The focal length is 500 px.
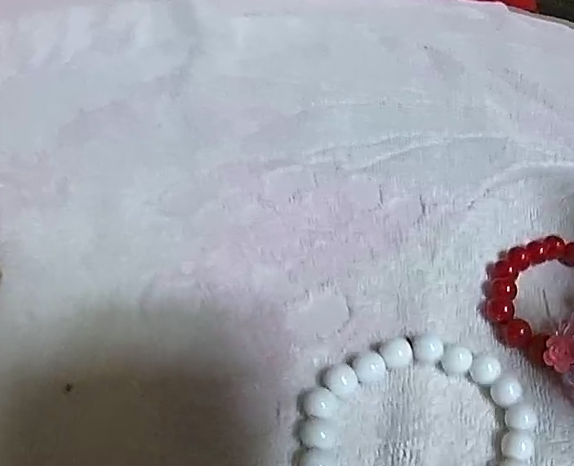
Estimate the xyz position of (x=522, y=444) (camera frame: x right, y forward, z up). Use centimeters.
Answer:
(6.6, 12.0, -5.7)

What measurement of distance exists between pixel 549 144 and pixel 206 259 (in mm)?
186

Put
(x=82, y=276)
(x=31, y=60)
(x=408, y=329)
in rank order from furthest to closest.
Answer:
1. (x=31, y=60)
2. (x=82, y=276)
3. (x=408, y=329)

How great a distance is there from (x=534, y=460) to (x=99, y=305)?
0.15 metres

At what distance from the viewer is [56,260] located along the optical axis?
0.19 m

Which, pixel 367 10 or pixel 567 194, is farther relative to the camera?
pixel 367 10

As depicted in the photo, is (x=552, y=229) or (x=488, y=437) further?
(x=552, y=229)

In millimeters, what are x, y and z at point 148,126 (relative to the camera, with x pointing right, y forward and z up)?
(-74, 261, 60)

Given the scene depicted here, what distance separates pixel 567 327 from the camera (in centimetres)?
14.8

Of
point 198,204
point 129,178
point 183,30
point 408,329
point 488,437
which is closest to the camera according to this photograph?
point 488,437

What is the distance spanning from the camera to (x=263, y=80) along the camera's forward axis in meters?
0.30

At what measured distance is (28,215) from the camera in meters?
0.21

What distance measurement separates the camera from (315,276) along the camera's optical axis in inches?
6.73

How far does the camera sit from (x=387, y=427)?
0.13 metres

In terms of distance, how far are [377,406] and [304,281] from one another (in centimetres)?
5.2

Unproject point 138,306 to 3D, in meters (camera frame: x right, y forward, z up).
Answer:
(-0.051, 0.167, -0.023)

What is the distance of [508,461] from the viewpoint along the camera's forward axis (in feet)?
0.38

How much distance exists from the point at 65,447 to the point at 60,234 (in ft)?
0.32

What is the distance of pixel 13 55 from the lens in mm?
426

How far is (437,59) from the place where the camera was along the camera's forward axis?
32.8 centimetres

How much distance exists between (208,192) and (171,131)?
6.2 centimetres

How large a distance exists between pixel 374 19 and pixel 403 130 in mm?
206

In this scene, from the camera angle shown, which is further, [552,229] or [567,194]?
[567,194]
